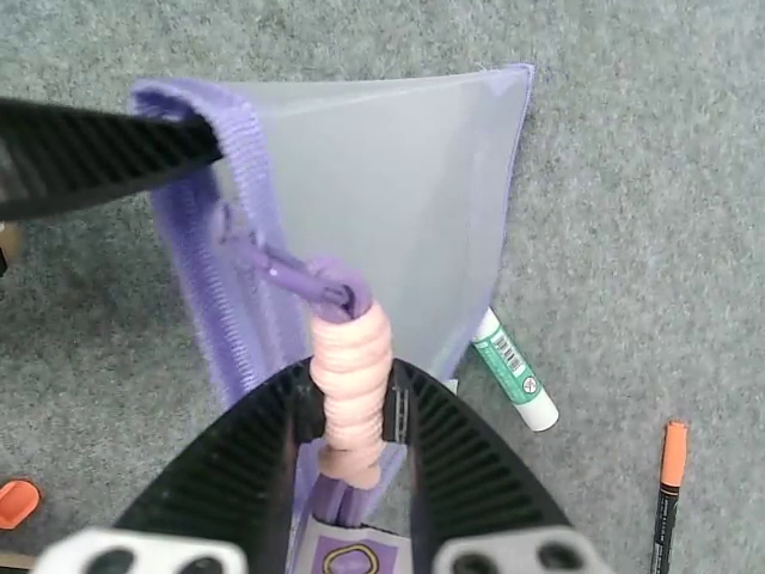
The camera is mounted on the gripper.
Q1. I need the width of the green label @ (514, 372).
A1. 0.8 inches.

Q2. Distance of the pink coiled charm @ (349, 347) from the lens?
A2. 4.6 inches.

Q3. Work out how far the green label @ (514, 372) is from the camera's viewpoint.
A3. 12.6 inches.

